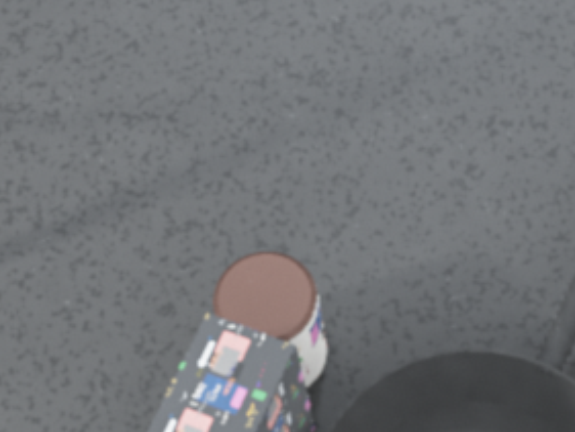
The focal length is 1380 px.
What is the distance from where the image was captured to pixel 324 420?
104.9 cm

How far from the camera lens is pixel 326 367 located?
1069 millimetres

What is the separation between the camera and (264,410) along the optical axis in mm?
883

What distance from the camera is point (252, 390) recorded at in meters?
0.89

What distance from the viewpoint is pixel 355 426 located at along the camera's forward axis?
1.01 meters

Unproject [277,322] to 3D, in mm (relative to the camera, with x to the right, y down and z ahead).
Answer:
(-7, 74, 970)

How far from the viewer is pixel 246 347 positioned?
2.968ft

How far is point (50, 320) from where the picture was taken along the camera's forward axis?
1109 mm

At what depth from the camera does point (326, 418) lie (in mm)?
1050

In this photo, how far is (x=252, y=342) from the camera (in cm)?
90.5
